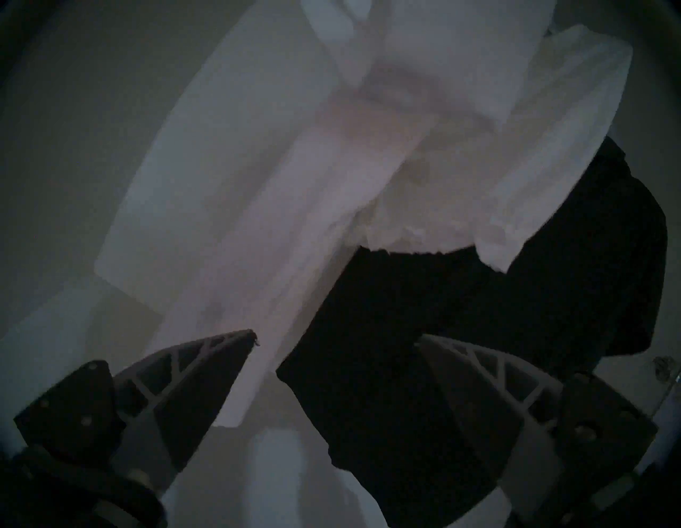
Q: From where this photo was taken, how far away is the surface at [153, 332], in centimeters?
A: Maybe 56.3 cm.
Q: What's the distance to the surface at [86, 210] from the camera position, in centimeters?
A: About 41.3 cm from the camera.
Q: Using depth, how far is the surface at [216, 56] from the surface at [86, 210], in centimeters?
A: It's about 40.2 cm.
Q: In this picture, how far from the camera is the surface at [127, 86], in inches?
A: It's about 12.5 in away.
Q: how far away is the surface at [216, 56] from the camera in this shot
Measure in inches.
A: Roughly 17.8 in from the viewpoint.
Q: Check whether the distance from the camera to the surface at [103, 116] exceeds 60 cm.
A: nope
